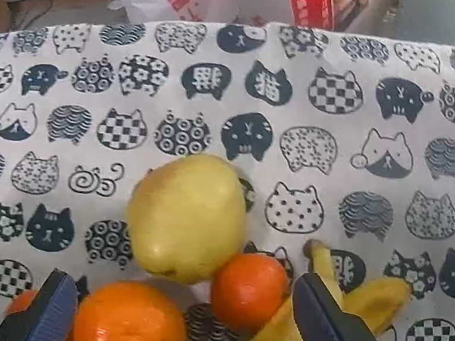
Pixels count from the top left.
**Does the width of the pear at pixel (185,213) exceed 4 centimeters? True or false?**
True.

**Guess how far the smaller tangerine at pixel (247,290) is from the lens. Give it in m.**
~0.189 meters.

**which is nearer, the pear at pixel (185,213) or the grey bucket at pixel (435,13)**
The pear.

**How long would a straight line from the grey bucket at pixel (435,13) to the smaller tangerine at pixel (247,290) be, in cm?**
~59.8 centimeters.

